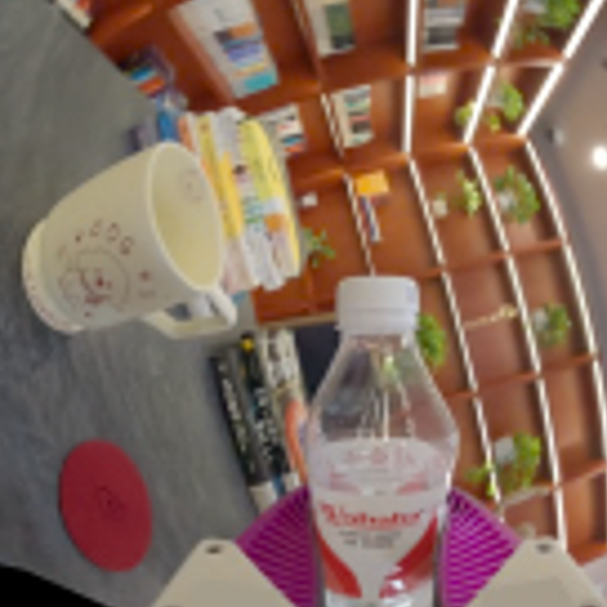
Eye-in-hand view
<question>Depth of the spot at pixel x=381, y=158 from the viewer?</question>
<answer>2.4 metres</answer>
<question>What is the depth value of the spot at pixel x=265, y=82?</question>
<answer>1.6 metres</answer>
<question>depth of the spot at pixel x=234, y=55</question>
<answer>1.4 metres</answer>
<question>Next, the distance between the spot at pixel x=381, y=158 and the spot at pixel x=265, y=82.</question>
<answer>1.1 metres</answer>
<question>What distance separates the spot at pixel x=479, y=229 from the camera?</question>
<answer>2.3 metres</answer>
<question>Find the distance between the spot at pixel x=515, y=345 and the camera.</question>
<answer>2.2 metres</answer>
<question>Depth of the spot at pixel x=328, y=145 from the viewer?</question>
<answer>2.4 metres</answer>
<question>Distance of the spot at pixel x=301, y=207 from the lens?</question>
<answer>2.6 metres</answer>
